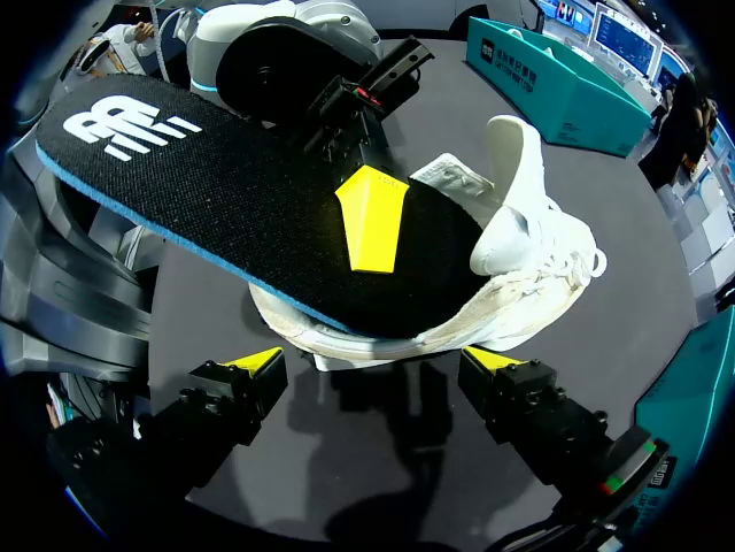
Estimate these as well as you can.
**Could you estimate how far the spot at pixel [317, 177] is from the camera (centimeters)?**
9.3 cm

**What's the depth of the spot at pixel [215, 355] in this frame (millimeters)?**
201 mm

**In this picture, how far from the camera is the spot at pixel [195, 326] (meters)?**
0.215 m

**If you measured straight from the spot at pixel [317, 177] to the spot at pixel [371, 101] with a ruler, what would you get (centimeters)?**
5.7 cm

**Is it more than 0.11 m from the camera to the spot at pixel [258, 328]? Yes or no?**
Yes

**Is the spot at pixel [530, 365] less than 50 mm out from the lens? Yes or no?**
No

